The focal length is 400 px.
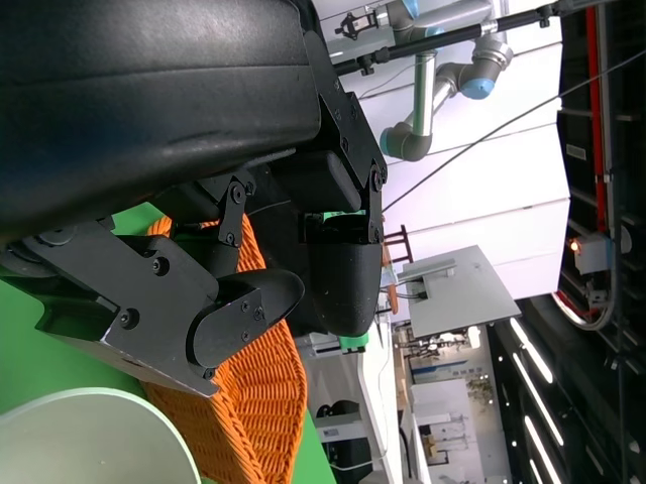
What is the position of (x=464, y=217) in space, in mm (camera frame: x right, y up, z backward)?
(726, 137, -2121)

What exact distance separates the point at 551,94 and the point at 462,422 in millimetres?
4816

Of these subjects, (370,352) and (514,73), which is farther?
(514,73)

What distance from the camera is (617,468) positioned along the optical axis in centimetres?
459.2

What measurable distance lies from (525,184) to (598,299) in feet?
12.173

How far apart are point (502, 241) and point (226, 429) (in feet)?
7.148

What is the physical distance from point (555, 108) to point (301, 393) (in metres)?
2.044

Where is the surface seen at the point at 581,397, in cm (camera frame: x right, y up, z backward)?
(328.7, -202.1, -508.6)

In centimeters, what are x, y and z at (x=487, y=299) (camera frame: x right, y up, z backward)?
(54.7, -19.9, -136.9)

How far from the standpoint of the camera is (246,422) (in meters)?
0.455

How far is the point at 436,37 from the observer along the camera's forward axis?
741 mm

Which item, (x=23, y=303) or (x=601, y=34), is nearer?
(x=23, y=303)

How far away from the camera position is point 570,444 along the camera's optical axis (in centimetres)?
518.6

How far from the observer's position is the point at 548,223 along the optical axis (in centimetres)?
212.9

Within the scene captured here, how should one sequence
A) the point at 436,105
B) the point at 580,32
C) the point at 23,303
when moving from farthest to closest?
1. the point at 580,32
2. the point at 436,105
3. the point at 23,303

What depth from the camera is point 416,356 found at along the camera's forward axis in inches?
214.63

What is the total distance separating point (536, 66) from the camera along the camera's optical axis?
1805mm

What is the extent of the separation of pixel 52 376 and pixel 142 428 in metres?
0.096

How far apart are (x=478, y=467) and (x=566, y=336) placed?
85.47 inches

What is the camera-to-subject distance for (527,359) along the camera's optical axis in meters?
5.310

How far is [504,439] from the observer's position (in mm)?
5367

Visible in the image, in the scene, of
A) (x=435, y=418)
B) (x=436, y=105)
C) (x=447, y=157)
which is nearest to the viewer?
(x=436, y=105)

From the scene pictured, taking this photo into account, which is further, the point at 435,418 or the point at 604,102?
the point at 435,418
